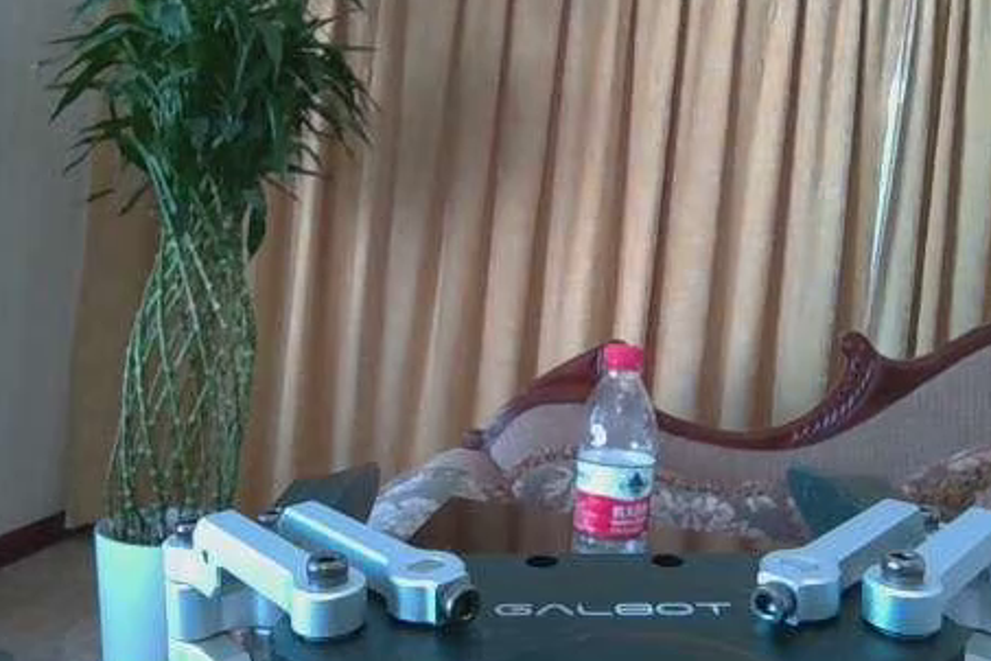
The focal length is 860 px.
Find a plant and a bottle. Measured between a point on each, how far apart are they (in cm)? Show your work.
Plant: pixel (215, 62), depth ≈ 197.5 cm
Bottle: pixel (618, 454), depth ≈ 66.7 cm
Gap in the image plane ≈ 103.2 cm
Depth gap = 197.5 - 66.7 = 130.8 cm
Distance = √(gap in the image plane² + depth gap²) = √(103.2² + 130.8²) = 166.6 cm
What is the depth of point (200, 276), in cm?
206.5
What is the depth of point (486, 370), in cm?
271.0
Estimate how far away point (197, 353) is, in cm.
207.7
